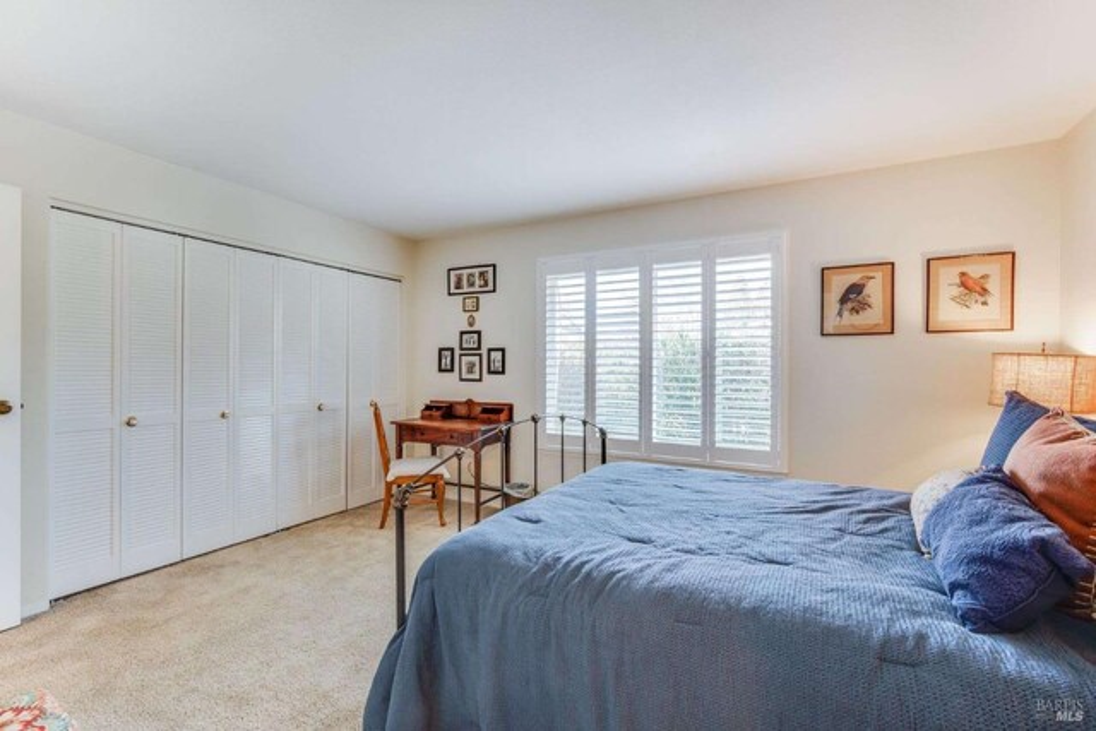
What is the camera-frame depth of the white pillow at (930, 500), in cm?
166.8
